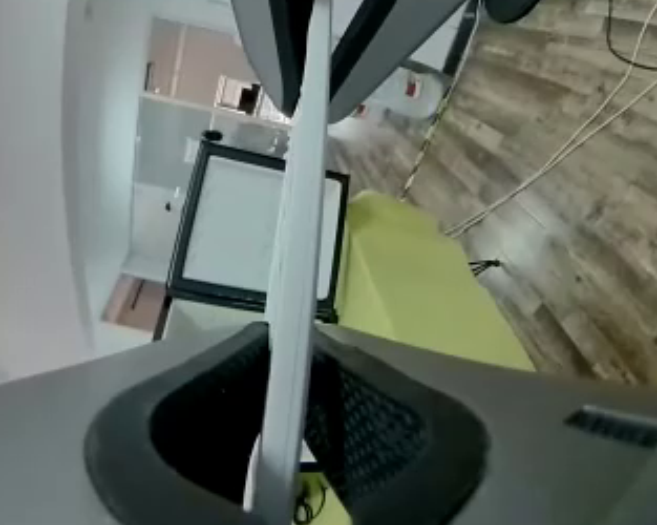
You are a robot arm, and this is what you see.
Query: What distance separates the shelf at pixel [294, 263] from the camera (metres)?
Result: roughly 0.099m
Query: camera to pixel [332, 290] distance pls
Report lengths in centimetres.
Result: roughly 88.4cm
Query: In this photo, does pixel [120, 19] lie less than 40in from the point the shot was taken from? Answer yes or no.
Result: no
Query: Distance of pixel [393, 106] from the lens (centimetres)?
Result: roughly 173.3cm
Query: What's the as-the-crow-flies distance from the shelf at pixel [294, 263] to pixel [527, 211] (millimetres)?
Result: roughly 1366mm
